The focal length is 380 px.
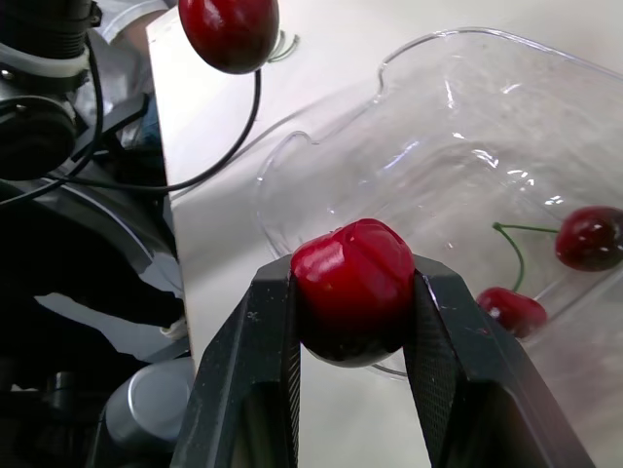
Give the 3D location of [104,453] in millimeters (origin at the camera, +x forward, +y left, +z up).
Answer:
(385, 208, -218)

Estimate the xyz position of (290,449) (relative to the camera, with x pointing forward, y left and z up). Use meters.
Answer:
(0.063, 0.003, -0.035)

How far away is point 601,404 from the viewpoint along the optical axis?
158 millimetres

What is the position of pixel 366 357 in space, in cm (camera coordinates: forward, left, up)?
(8.1, -1.2, -2.5)

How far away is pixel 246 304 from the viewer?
7.0 cm

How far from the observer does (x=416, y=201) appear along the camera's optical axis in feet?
0.798

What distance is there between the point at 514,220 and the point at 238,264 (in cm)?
18.7

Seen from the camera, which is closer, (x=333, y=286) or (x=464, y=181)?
(x=333, y=286)

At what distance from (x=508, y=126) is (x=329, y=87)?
0.161 meters

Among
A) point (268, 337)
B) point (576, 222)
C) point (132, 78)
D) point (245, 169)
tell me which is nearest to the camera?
point (268, 337)

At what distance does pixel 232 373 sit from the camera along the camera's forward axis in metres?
0.059

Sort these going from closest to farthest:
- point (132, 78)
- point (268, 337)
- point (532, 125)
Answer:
point (268, 337), point (532, 125), point (132, 78)

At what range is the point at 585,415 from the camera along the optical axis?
158 millimetres

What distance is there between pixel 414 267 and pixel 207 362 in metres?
0.046

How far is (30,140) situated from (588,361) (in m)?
0.343

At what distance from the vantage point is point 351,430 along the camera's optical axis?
193 millimetres

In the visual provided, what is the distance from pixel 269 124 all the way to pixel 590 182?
9.93 inches

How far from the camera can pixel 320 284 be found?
0.077 m

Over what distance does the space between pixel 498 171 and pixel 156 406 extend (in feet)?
1.237

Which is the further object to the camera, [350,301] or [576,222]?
[576,222]

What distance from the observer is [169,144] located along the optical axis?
1.365ft

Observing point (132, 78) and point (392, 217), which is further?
point (132, 78)

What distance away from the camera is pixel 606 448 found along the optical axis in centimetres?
15.1
